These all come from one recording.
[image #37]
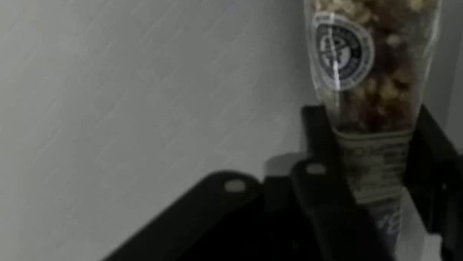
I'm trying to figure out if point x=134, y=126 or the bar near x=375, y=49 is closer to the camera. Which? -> Comparing point x=134, y=126 with the bar near x=375, y=49, the nearer to the camera is the bar near x=375, y=49.
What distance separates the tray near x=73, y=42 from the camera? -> From the viewpoint of this photo, the tray near x=73, y=42 is 7.3 inches away.
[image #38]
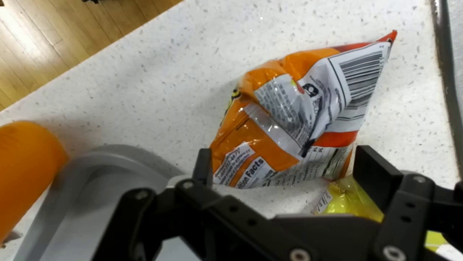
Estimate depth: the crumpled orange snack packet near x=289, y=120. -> Seen from the camera, the crumpled orange snack packet near x=289, y=120 lies at a depth of 5.9 inches.
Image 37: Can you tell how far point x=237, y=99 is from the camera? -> The distance from the camera to point x=237, y=99 is 7.9 inches.
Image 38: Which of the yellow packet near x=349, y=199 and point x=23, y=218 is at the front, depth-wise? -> Measured from the camera, the closer of the yellow packet near x=349, y=199 and point x=23, y=218 is the yellow packet near x=349, y=199.
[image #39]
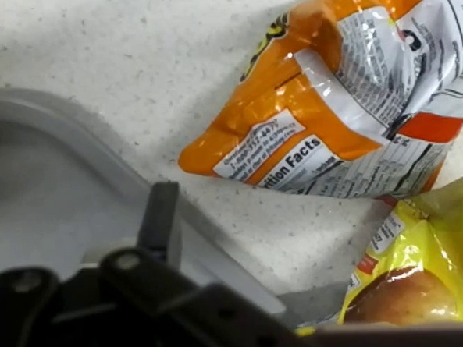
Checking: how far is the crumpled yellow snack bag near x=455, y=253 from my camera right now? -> Measured from the camera, the crumpled yellow snack bag near x=455, y=253 is 9.9 inches away.
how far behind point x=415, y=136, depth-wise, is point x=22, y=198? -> Point x=22, y=198 is farther from the camera than point x=415, y=136 by 2.0 inches.
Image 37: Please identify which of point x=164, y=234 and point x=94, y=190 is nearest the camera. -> Between point x=164, y=234 and point x=94, y=190, the one more in the foreground is point x=164, y=234.
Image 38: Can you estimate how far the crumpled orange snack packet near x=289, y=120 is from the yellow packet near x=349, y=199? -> The distance separating the yellow packet near x=349, y=199 and the crumpled orange snack packet near x=289, y=120 is roughly 3.3 inches.
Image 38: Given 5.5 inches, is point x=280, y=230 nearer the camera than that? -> Yes.
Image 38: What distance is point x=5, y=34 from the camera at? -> Relative to the camera, point x=5, y=34 sits at a depth of 43.1 inches.
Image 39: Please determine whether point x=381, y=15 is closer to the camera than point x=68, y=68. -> Yes.
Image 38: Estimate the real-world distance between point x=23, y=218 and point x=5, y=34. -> The distance separating point x=23, y=218 and point x=5, y=34 is roughly 47.2 inches.
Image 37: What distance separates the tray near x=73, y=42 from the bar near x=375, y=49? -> The actual distance between the tray near x=73, y=42 and the bar near x=375, y=49 is close to 4.0 inches.
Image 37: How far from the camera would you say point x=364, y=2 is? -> The range from the camera to point x=364, y=2 is 4.9 inches.
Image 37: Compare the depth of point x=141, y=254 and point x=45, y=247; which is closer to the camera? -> Between point x=141, y=254 and point x=45, y=247, the one closer to the camera is point x=141, y=254.
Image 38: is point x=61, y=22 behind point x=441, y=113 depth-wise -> Yes.
